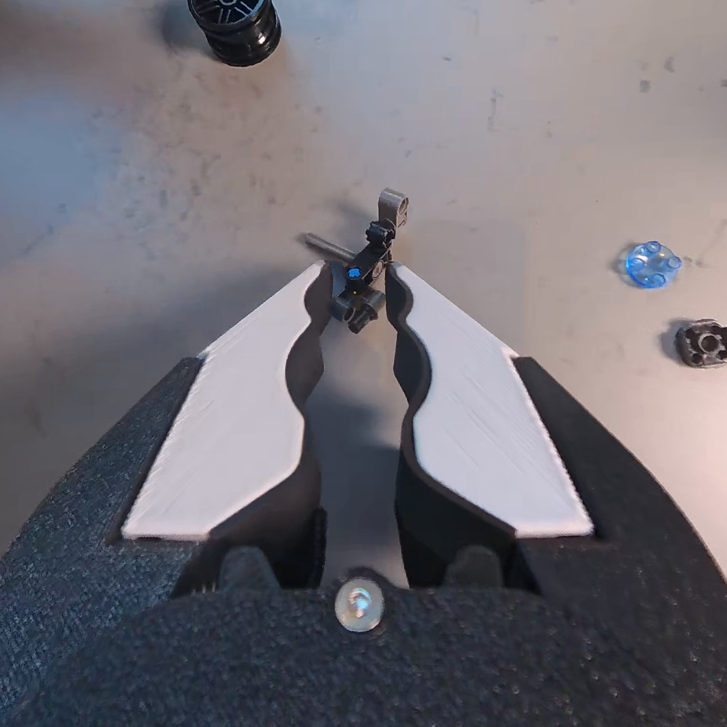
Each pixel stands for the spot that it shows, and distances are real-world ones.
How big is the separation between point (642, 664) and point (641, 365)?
0.12 meters

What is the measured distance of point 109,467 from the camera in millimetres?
74

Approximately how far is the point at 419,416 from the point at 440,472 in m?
0.01

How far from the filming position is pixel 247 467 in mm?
74

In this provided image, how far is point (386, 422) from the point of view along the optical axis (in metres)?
0.16

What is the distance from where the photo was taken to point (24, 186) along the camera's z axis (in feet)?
0.59

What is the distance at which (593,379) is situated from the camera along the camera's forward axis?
15.1cm

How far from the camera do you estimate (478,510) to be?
69mm

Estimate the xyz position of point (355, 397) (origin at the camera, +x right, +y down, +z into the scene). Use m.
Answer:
(-0.003, 0.011, 0.159)

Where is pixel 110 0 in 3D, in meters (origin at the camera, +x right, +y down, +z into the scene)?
(-0.111, -0.159, 0.181)

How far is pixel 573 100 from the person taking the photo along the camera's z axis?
0.16 metres

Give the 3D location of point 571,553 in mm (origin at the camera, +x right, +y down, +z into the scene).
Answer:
(28, 25, 64)

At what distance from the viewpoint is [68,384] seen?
0.558 ft

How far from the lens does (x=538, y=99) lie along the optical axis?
15.8 centimetres
